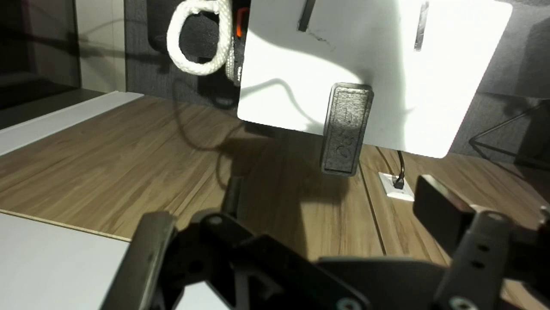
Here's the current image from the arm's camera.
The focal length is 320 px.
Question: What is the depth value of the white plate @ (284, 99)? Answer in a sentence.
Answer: The camera is 17.4 in from the white plate @ (284, 99).

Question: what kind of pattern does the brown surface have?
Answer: it has a streaky wood grain pattern.

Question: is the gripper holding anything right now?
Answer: no, nothing

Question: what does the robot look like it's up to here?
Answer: it seems to be reaching toward a white panel with a dark block on it, maybe to grab the block.

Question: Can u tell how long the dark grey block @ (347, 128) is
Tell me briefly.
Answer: Around 5.0 in long.

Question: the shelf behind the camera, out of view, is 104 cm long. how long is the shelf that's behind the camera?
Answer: 104 cm

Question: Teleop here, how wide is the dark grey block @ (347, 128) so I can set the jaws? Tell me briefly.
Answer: Roughly 2.1 in.

